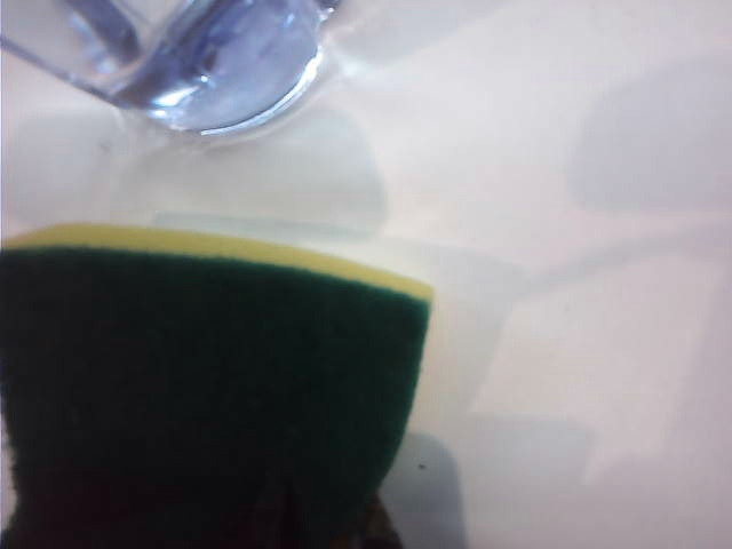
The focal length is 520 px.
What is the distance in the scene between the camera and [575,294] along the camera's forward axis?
9.9cm

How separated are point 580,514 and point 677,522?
1.7 cm

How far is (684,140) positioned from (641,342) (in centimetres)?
3.9

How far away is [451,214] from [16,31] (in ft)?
0.36

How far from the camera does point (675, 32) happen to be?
0.323ft

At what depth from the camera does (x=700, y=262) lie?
0.10 m

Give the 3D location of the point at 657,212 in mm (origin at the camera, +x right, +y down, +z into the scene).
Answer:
(53, -11, 97)

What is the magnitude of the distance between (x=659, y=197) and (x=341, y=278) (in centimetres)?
6.2

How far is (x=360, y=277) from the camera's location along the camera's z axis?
105mm

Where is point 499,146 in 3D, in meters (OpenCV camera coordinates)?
(0.025, -0.025, 0.102)

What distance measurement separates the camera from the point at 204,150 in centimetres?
11.1

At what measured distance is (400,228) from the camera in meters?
0.10

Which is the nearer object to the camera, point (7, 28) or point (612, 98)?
point (612, 98)

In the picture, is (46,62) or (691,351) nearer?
(691,351)

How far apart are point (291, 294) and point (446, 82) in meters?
0.05

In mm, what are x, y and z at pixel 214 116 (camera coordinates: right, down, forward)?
(-31, -31, 104)

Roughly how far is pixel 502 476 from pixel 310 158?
0.241 feet

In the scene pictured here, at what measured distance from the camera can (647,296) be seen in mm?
97

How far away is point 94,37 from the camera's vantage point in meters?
0.12

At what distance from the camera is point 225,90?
97 millimetres
